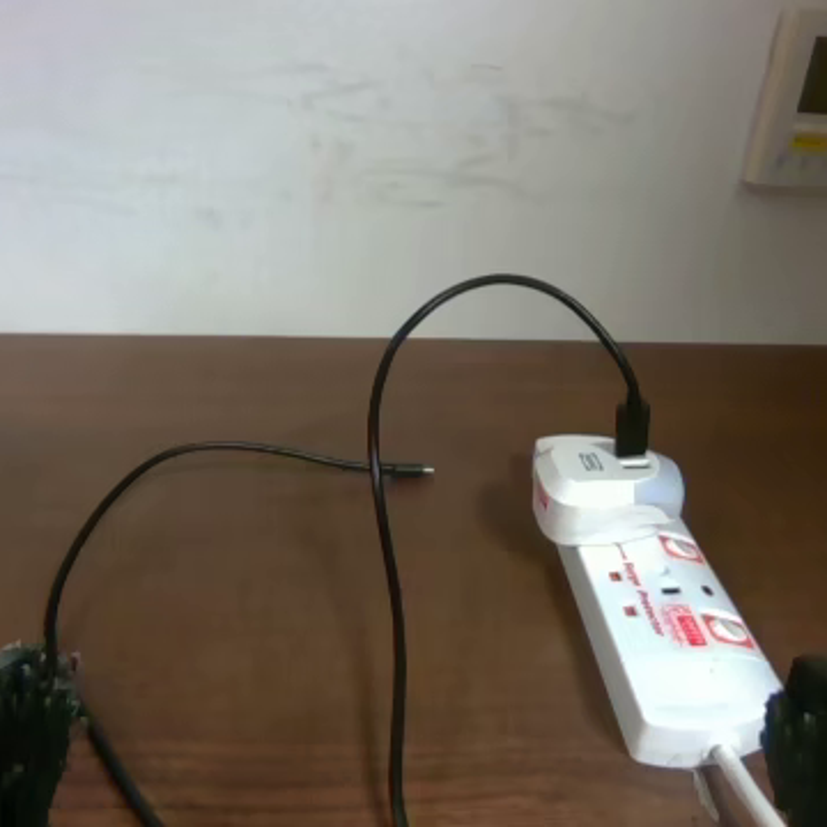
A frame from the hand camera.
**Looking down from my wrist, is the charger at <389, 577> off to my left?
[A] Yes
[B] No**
A

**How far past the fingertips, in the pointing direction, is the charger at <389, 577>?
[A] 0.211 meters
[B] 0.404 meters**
A

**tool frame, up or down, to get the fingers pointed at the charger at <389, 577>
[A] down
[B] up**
A

